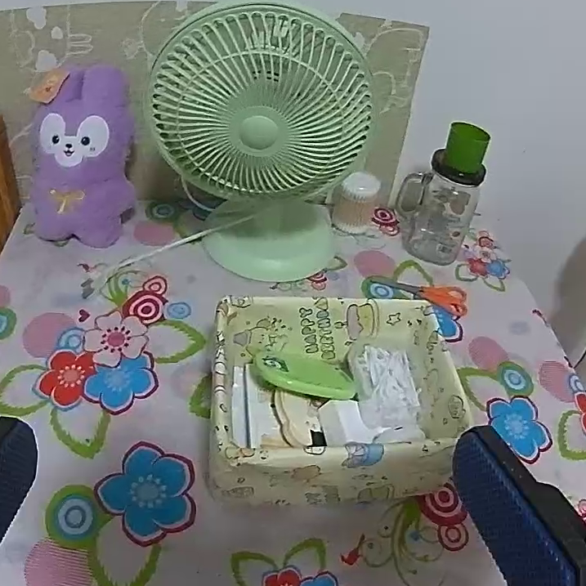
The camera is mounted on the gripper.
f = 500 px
With pixel columns counted from the left edge, is the centre column minus the purple plush's column negative or positive? Return JSON.
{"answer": "positive"}
Measuring how far the green desk fan is from the green cap at (464, 150), with the tape's end hooked on the green cap at (464, 150), which way does the tape run across the photo: left or right? Return JSON.
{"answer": "left"}
For the purple plush to have a larger x coordinate than the green desk fan, which way must the x-axis increase across the image: left or right? Return JSON.
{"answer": "left"}
A scanner reads this picture one horizontal line at a time, beginning with the bottom line. Which of the purple plush or the green desk fan does it reach first? Return JSON.
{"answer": "the purple plush"}
